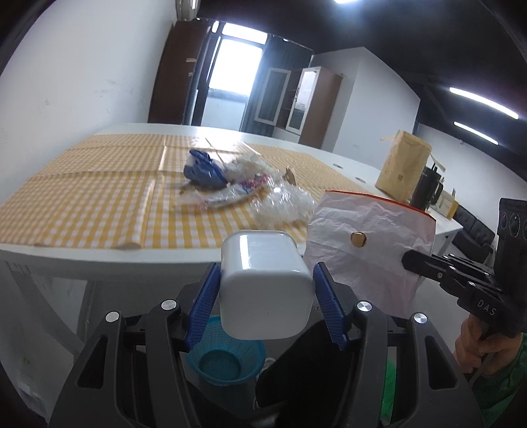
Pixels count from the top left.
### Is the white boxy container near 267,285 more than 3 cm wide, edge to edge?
Yes

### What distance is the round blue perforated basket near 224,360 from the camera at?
Around 71.6 cm

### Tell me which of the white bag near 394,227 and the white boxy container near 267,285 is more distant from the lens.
The white bag

